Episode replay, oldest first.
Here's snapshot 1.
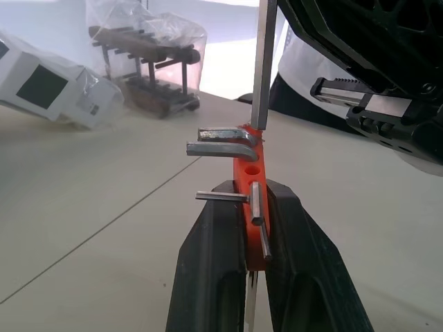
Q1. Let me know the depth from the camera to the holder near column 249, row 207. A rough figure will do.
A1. 76mm

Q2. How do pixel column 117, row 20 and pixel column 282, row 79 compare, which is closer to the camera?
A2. Pixel column 117, row 20

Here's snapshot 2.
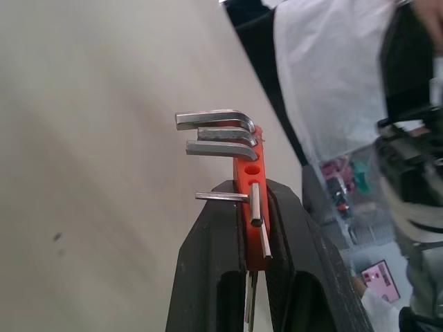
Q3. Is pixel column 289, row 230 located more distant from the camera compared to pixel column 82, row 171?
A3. Nope

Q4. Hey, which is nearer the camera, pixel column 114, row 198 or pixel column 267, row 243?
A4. Pixel column 267, row 243

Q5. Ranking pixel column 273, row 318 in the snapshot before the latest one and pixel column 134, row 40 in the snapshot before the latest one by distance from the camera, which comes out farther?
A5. Pixel column 134, row 40 in the snapshot before the latest one

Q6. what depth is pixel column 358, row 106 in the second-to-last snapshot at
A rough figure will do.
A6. 111mm

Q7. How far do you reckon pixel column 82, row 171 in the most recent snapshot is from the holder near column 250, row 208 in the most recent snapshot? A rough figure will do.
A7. 77mm

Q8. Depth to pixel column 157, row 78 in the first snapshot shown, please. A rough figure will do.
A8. 464mm

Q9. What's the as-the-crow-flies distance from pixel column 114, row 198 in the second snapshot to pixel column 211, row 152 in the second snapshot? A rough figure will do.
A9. 66mm

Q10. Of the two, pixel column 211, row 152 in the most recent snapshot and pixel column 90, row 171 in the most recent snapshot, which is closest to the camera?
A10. Pixel column 211, row 152 in the most recent snapshot

